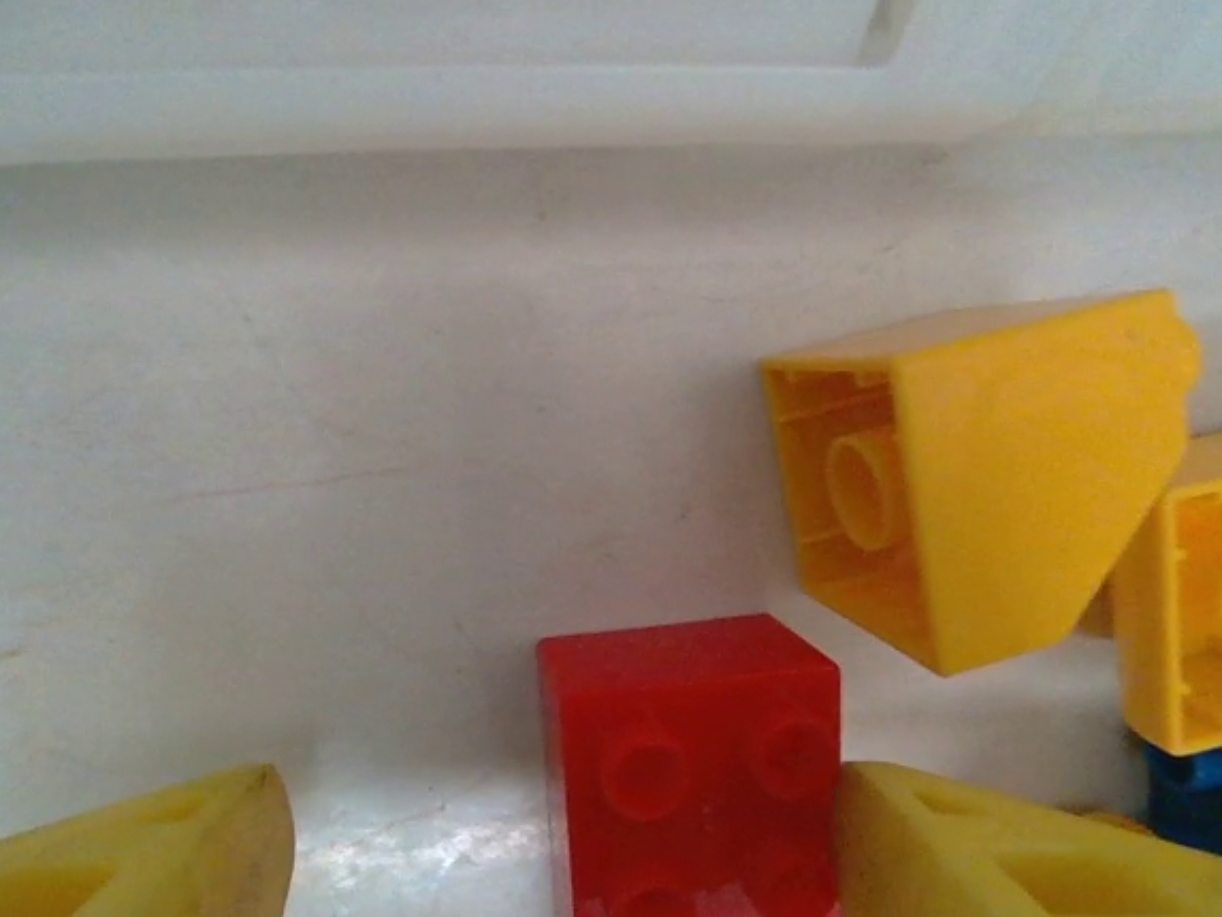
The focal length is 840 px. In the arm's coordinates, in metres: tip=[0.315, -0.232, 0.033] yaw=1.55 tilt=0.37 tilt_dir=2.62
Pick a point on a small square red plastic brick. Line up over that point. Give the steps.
Small square red plastic brick: pixel (687, 732)
Where the gripper would land: (559, 807)
Offset right in the picture: about 0.014 m
Offset up in the picture: about 0.009 m
Picture right, in the arm's axes = (cos(yaw), sin(yaw)) = (cos(1.55), sin(1.55)) = (0.021, 1.000)
Picture up, in the arm's axes = (-sin(yaw), cos(yaw)) = (-1.000, 0.021)
Move = offset right * picture right + offset up * picture up = 0.014 * (0.021, 1.000) + 0.009 * (-1.000, 0.021) = (-0.009, 0.014) m
Goal = tip + move = (0.315, -0.232) + (-0.009, 0.014) = (0.306, -0.218) m
Length of the move = sqrt((-0.009)^2 + 0.014^2) = 0.017 m
Lined up before the move (within 0.02 m)? 0.017 < 0.02, so yes
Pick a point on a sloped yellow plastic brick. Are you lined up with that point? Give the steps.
Sloped yellow plastic brick: pixel (977, 455)
Where the gripper would land: (559, 807)
Offset right in the picture: about 0.037 m
Offset up in the picture: about 0.040 m
Picture right, in the arm's axes = (cos(yaw), sin(yaw)) = (cos(1.55), sin(1.55)) = (0.021, 1.000)
Picture up, in the arm's axes = (-sin(yaw), cos(yaw)) = (-1.000, 0.021)
Move = offset right * picture right + offset up * picture up = 0.037 * (0.021, 1.000) + 0.040 * (-1.000, 0.021) = (-0.039, 0.038) m
Goal = tip + move = (0.315, -0.232) + (-0.039, 0.038) = (0.276, -0.194) m
Length of the move = sqrt((-0.039)^2 + 0.038^2) = 0.054 m
Lined up (within 0.02 m)? 0.054 >= 0.02, so no
